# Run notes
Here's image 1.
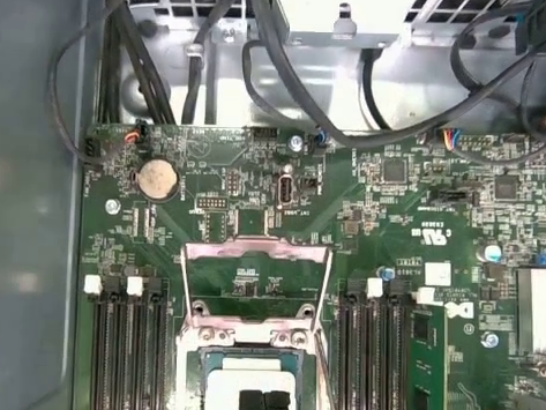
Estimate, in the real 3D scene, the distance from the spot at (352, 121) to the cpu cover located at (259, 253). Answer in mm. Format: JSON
{"result_mm": 91}
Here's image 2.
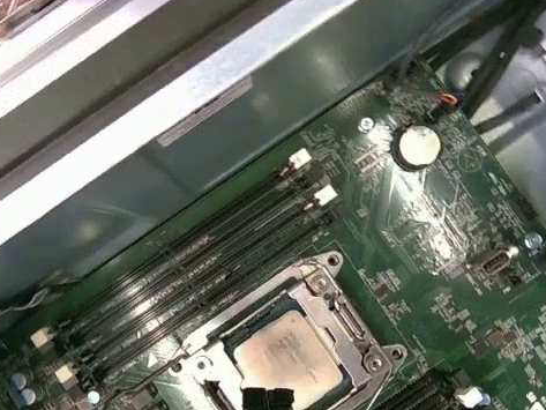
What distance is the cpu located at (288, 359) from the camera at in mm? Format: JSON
{"result_mm": 216}
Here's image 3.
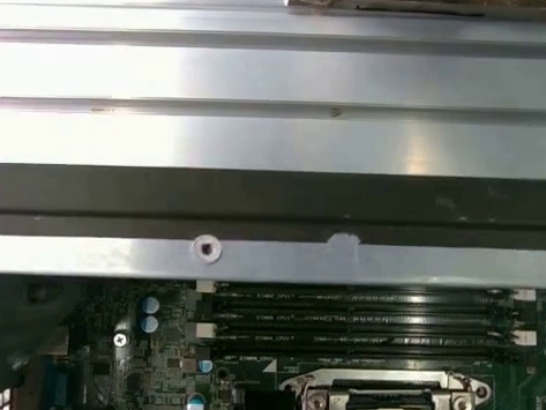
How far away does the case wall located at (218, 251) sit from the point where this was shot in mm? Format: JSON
{"result_mm": 76}
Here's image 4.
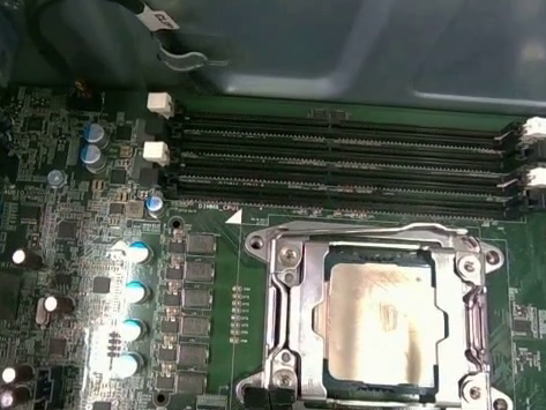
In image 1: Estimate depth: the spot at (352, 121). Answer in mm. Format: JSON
{"result_mm": 261}
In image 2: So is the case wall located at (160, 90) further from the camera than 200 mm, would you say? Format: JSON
{"result": false}
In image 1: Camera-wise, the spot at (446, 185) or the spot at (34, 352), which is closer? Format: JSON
{"result": "spot at (34, 352)"}
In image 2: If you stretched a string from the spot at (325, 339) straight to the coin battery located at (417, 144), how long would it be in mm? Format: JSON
{"result_mm": 105}
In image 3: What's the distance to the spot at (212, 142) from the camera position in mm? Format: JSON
{"result_mm": 257}
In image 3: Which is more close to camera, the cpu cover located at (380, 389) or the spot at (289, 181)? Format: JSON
{"result": "spot at (289, 181)"}
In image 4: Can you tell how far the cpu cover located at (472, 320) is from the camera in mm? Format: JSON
{"result_mm": 175}
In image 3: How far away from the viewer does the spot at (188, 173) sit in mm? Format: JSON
{"result_mm": 76}
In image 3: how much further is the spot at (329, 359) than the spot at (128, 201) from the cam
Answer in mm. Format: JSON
{"result_mm": 145}
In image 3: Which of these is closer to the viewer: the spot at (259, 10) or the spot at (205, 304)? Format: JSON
{"result": "spot at (205, 304)"}
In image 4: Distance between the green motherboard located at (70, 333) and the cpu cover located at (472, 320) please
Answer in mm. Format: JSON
{"result_mm": 152}
